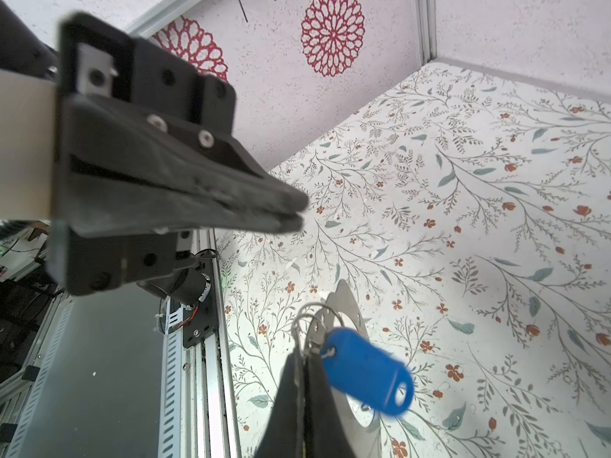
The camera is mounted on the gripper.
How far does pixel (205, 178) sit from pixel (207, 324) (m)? ~0.448 meters
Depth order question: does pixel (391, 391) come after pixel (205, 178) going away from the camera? yes
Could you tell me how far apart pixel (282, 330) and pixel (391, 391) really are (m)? ~0.323 meters
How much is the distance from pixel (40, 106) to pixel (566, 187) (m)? ~0.524 meters
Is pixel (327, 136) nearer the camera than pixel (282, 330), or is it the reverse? pixel (282, 330)
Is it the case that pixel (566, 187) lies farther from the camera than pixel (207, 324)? no
